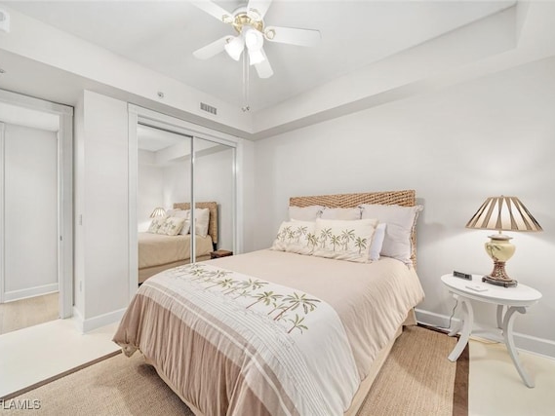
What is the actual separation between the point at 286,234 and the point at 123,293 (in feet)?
6.01

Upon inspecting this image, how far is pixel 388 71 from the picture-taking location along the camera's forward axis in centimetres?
229

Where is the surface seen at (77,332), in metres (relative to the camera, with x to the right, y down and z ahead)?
(-1.90, 1.19, 2.33)

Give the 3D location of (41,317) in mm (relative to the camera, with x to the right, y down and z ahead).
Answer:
(-2508, 1165, 2620)

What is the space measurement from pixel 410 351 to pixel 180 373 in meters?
1.72

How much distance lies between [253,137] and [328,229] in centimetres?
228

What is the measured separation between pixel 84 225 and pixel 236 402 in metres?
2.26

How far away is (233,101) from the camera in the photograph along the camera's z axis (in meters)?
3.34

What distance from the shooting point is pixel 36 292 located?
3.15 metres

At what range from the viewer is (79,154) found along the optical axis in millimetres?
2448

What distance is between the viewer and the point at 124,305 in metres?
2.58

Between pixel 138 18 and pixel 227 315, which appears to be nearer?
pixel 227 315

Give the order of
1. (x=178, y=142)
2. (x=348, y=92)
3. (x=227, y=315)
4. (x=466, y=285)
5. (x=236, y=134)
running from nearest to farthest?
(x=227, y=315) < (x=466, y=285) < (x=348, y=92) < (x=178, y=142) < (x=236, y=134)

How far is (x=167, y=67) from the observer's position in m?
2.53

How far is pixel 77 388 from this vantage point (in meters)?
1.58

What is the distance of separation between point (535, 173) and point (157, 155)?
3716 millimetres

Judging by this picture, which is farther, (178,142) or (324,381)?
(178,142)

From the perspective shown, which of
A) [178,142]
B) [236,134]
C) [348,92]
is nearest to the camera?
[348,92]

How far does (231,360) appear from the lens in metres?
0.99

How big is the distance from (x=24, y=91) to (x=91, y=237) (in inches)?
60.2

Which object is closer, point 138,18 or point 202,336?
point 202,336

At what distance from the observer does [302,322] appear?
1.04 meters

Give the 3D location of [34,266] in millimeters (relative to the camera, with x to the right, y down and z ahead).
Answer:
(-3075, 744, 3126)
